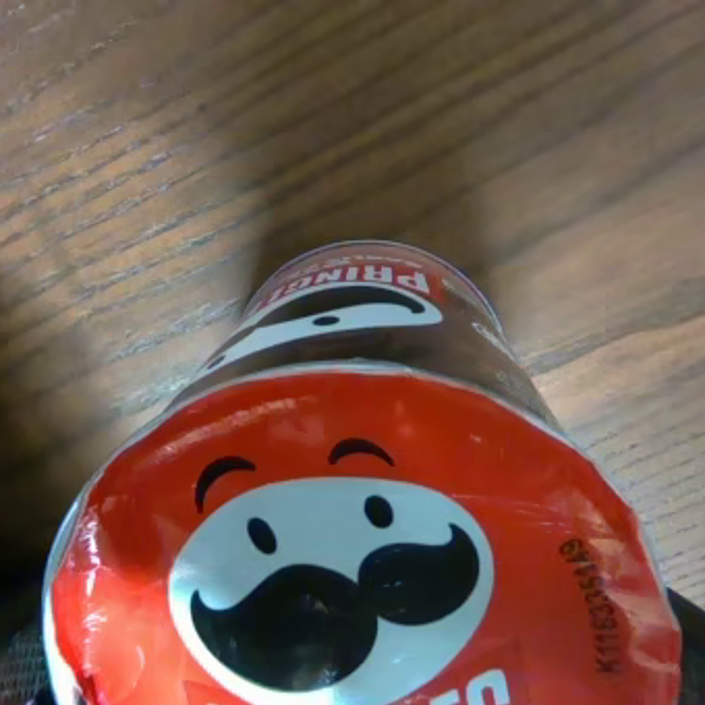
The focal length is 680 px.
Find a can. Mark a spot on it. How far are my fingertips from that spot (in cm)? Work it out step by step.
Where the fingertips would meet: at (332, 617), depth ≈ 9.5 cm
Can: at (351, 569), depth ≈ 6.4 cm
Forward = object depth − fingertip depth = 6.4 − 9.5 = -3.1 cm
Right of the fingertips ≈ 0.2 cm
Down from the fingertips ≈ -1.6 cm
Distance = √(forward² + right² + down²) = √((-3.1)² + 0.2² + (-1.6)²) = 3.5 cm
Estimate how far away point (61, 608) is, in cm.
6.7
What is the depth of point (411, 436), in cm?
6.5
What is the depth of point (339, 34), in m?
0.145
